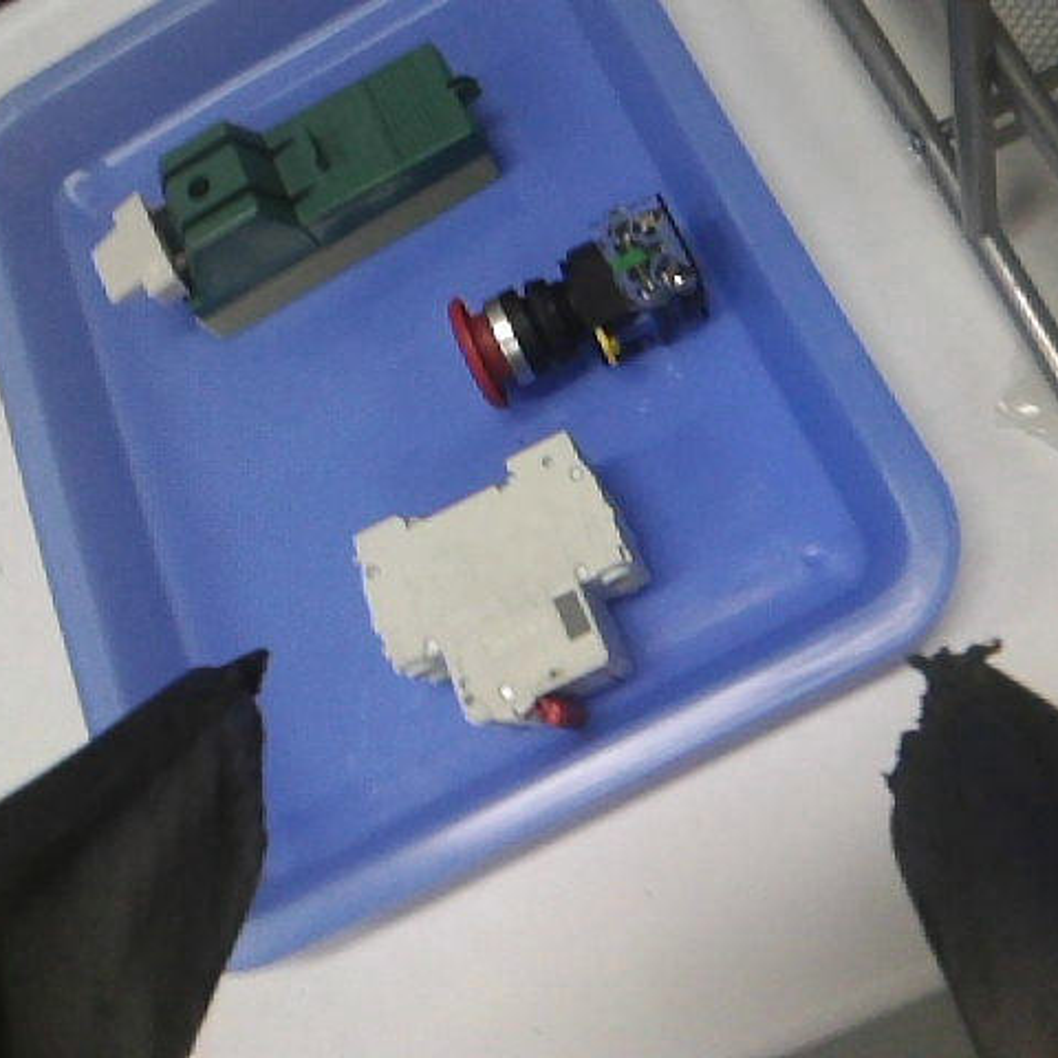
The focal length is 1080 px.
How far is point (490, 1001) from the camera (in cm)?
31.3
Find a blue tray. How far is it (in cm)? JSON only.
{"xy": [208, 472], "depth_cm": 38.1}
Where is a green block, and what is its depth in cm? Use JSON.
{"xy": [272, 210], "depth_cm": 35.5}
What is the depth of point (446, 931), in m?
0.321
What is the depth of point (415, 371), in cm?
37.2
